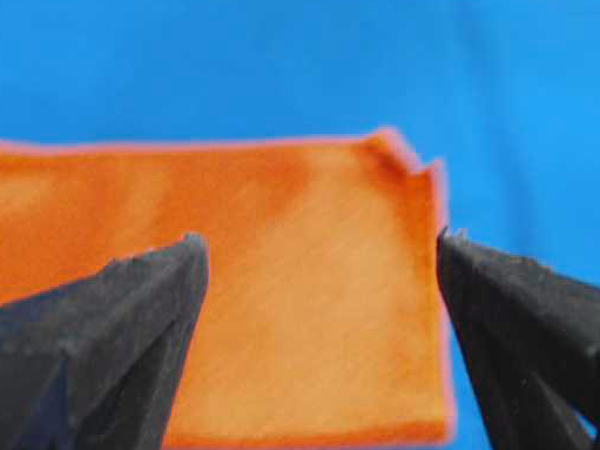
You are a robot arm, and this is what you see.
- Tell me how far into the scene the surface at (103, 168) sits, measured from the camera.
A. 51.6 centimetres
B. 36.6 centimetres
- B.
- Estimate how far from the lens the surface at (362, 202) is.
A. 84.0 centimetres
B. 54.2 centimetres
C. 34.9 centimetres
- C.
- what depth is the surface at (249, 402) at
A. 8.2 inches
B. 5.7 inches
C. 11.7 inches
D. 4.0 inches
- C.
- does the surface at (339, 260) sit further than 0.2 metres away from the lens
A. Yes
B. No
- A.
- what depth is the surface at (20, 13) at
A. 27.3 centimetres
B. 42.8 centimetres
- B.
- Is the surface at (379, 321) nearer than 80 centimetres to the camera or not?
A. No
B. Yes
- B.
